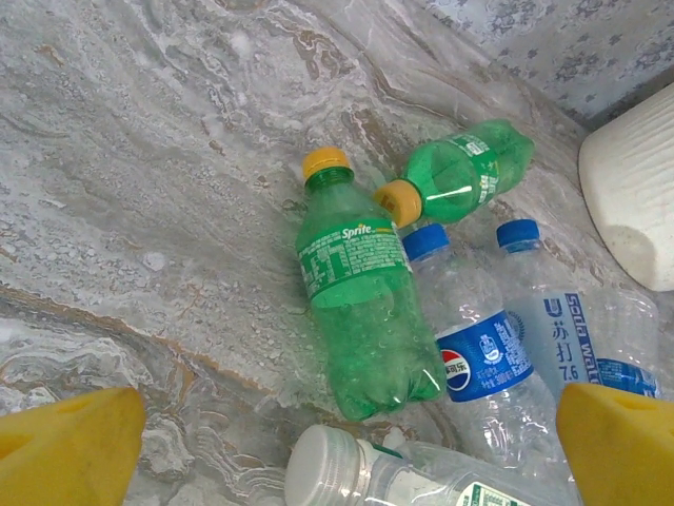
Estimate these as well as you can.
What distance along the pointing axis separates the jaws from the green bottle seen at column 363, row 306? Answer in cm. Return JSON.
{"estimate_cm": 11}
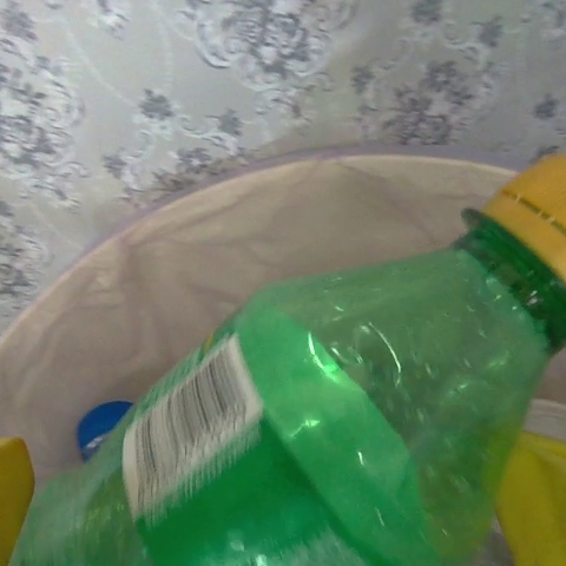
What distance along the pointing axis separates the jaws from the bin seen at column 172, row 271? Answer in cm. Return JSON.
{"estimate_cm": 14}
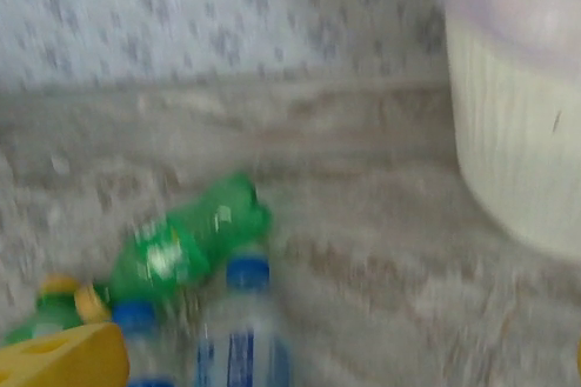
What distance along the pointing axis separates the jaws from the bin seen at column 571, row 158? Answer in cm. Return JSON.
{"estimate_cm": 15}
